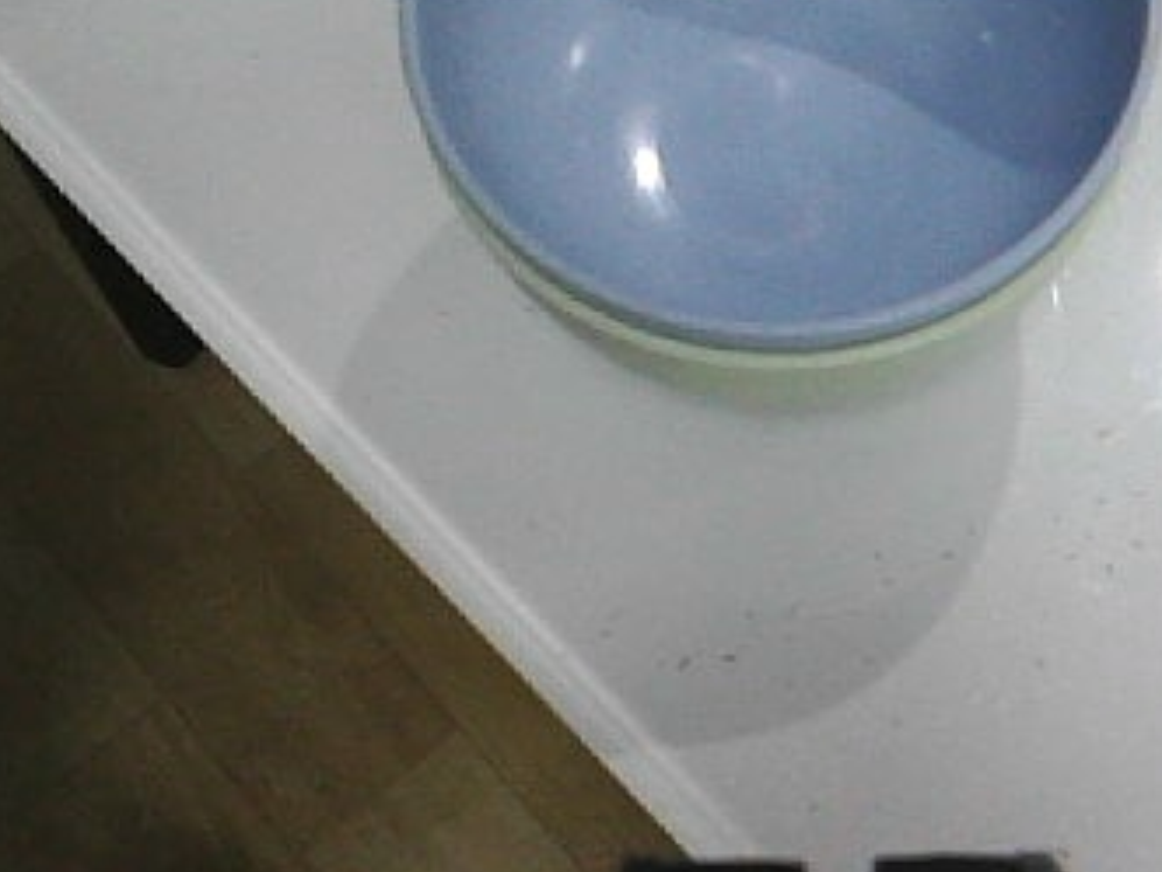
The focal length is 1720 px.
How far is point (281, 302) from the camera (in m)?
0.36
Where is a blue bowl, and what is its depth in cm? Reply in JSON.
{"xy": [775, 5], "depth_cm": 36.3}
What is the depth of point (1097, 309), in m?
0.36
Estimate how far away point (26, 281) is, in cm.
131.5
